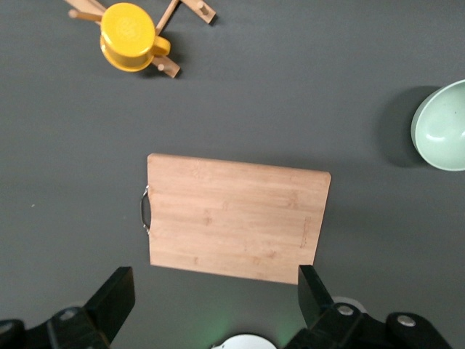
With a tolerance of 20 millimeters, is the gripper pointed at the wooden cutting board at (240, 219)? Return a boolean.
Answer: false
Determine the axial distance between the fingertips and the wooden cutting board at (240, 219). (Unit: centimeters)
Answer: The forward offset of the wooden cutting board at (240, 219) from the gripper's fingertips along the tool axis is 36.9 centimeters.
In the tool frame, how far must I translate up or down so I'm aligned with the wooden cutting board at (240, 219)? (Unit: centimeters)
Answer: For the arm to point straight at the wooden cutting board at (240, 219), its up/down shift in the end effector's frame is 5.1 centimeters down.
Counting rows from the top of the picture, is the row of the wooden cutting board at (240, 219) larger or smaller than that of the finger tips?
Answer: The row number is smaller for the wooden cutting board at (240, 219).
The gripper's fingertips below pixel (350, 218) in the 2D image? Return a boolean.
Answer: True.
